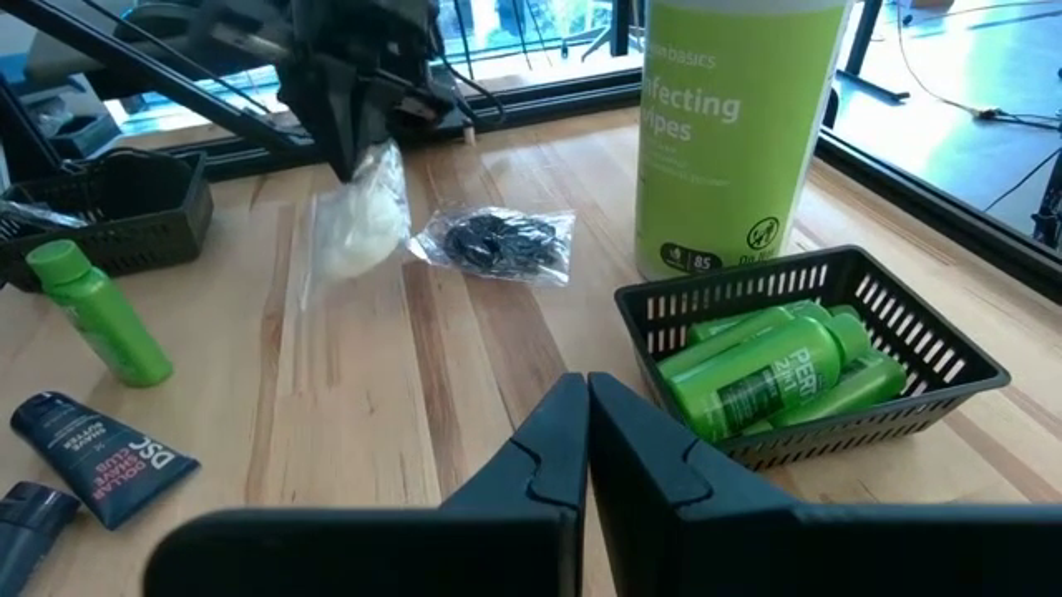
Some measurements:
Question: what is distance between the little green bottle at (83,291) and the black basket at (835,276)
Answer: 43 cm.

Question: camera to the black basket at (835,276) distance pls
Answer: 32 cm.

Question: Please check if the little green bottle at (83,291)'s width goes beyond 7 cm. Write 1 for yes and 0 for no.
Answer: 0

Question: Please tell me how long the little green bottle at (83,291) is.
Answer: 10 cm.

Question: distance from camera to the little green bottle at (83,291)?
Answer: 29 cm.

